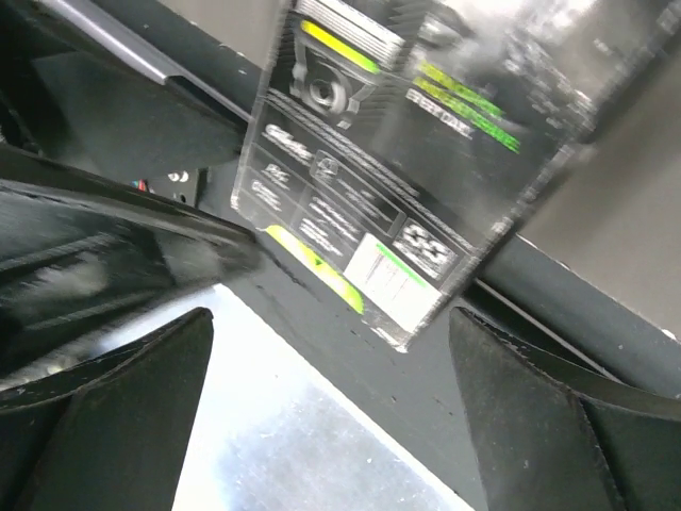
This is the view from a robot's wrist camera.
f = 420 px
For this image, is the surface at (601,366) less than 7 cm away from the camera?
No
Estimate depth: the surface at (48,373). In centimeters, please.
~10.8 cm
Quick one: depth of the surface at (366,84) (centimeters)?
~12.6 cm
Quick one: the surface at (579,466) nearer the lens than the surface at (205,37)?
Yes
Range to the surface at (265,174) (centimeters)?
~16.4 cm
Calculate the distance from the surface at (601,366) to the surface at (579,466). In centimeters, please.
~13.3 cm
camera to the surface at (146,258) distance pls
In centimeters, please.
~10.9 cm
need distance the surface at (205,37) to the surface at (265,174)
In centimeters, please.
~12.5 cm
